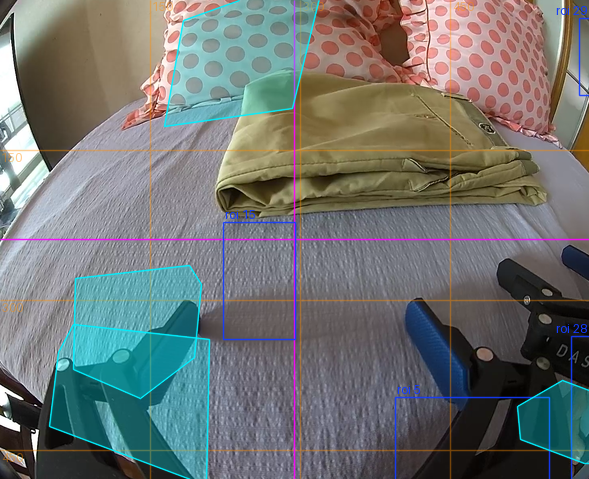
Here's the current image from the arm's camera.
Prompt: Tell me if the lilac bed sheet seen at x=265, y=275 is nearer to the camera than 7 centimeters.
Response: no

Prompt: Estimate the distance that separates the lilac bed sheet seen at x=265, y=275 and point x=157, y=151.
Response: approx. 21 centimeters

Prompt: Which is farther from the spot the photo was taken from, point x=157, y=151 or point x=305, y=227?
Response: point x=157, y=151

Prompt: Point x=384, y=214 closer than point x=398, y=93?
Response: yes

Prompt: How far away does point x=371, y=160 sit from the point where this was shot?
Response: approx. 14 centimeters

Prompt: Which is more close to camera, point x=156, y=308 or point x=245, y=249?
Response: point x=156, y=308

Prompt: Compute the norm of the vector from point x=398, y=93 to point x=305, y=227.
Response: approx. 25 centimeters

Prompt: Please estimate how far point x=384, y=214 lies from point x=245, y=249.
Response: approx. 9 centimeters

